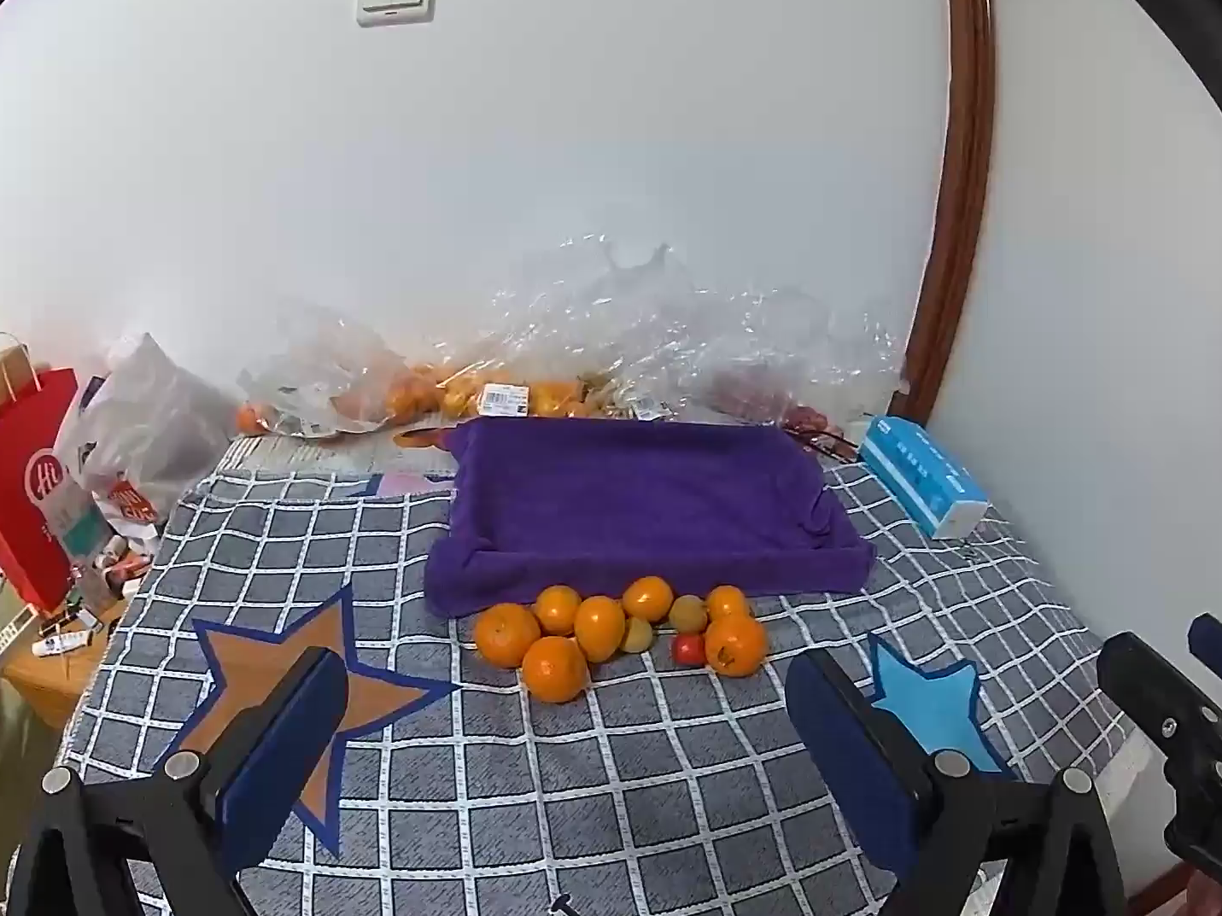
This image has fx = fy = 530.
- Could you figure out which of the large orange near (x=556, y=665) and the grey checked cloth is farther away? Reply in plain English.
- As for the large orange near (x=556, y=665) and the grey checked cloth, the farther away is the large orange.
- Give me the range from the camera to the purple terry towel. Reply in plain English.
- The range from the camera to the purple terry towel is 0.464m.
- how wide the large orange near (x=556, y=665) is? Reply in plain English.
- From the image, the width of the large orange near (x=556, y=665) is estimated at 0.039m.
